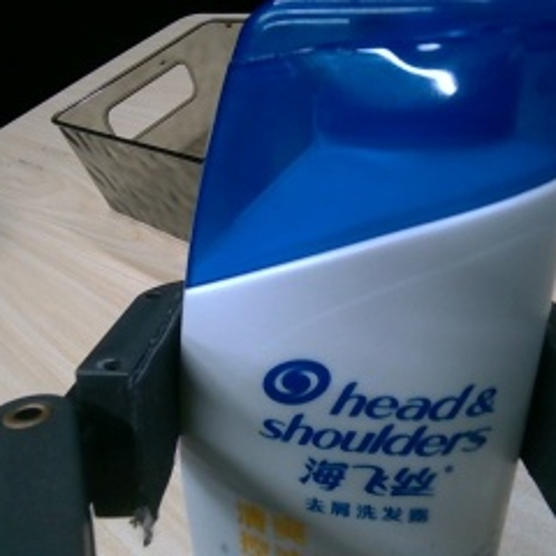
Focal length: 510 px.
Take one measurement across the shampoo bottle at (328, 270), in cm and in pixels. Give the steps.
True size ≈ 5.1 cm
Edges: (191, 254), (550, 296)
Size in the image = √((550 - 191)² + (296 - 254)²) = 361 px
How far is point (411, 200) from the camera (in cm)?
6.3
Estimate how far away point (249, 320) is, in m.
0.071
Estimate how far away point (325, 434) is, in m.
0.074
